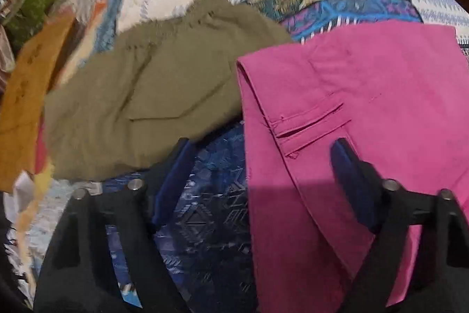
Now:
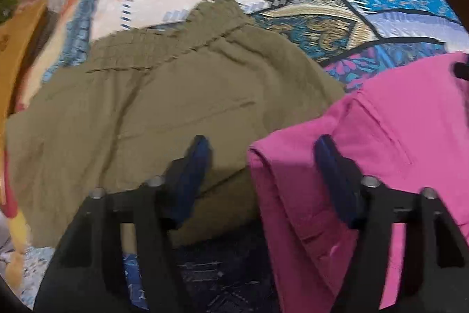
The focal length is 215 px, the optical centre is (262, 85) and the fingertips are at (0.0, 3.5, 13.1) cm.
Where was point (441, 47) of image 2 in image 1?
[400, 1]
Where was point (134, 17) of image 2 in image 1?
[150, 15]
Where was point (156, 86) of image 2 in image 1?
[164, 53]
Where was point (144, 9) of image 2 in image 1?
[157, 9]
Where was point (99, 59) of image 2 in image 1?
[124, 41]
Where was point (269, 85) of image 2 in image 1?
[236, 38]
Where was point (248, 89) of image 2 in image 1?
[223, 43]
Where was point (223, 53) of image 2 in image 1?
[208, 24]
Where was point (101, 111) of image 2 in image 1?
[122, 75]
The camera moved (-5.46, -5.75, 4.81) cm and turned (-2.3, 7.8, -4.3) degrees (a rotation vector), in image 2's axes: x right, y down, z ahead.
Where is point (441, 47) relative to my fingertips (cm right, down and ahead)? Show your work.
Same point in image 1: (400, 1)
Lens distortion: too large to triangulate
Depth ≈ 18.0 cm
Right of the camera ≈ 20.6 cm
Down from the camera ≈ -4.4 cm
Offset = (right, down, depth) - fingertips = (20.6, -4.4, 18.0) - (0.0, 3.5, 13.1) = (20.6, -7.9, 4.9) cm
Between the fingers? no
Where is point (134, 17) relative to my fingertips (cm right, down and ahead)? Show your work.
Same point in image 1: (150, 15)
Lens distortion: too large to triangulate
Depth ≈ 22.3 cm
Right of the camera ≈ -15.9 cm
Down from the camera ≈ -8.5 cm
Offset = (right, down, depth) - fingertips = (-15.9, -8.5, 22.3) - (0.0, 3.5, 13.1) = (-15.9, -12.0, 9.2) cm
Between the fingers? no
